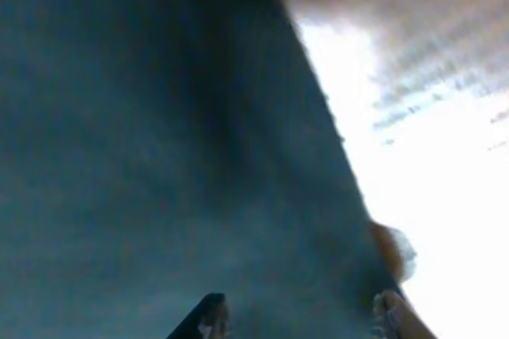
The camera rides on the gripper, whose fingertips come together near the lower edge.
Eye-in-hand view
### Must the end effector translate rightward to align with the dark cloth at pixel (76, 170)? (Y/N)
N.

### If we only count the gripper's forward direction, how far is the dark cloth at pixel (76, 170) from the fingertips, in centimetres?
3.3

